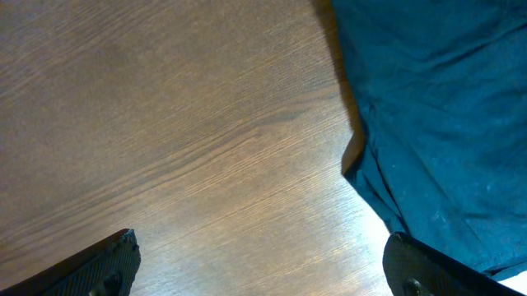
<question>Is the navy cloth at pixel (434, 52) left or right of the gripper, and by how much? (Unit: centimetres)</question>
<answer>17.1 centimetres right.</answer>
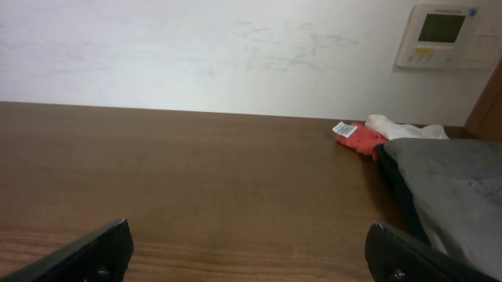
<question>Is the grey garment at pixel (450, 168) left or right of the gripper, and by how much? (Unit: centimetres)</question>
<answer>29.1 centimetres right.</answer>
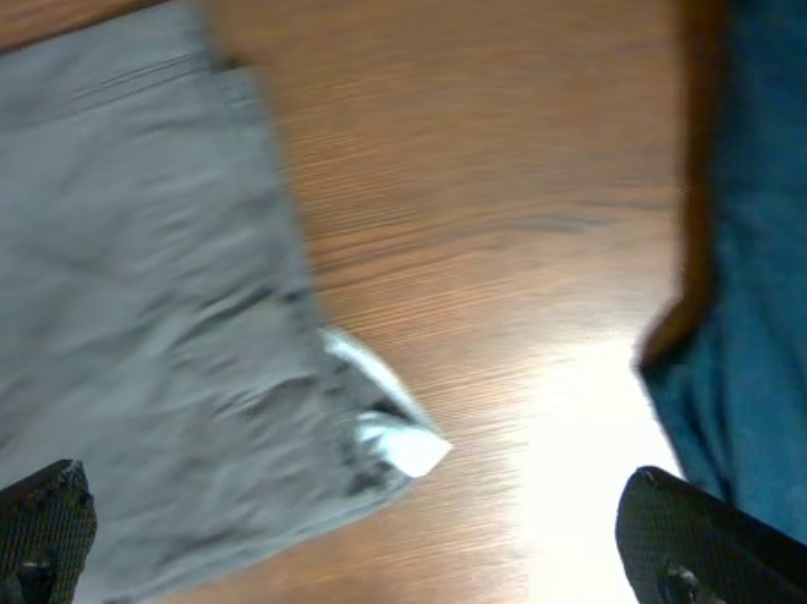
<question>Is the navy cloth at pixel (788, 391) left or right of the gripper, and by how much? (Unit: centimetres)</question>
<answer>24.2 centimetres right.</answer>
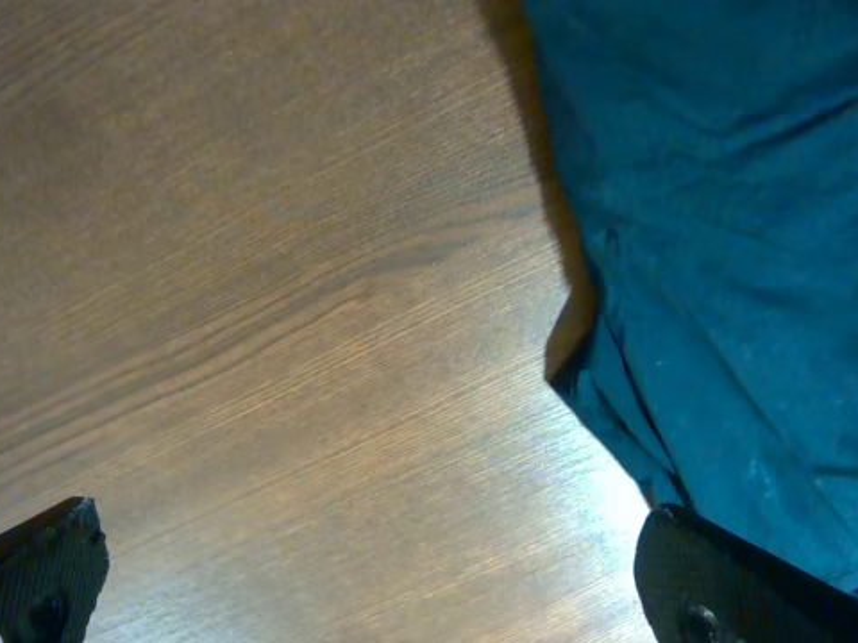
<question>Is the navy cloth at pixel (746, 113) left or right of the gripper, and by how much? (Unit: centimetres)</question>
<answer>17.1 centimetres right.</answer>
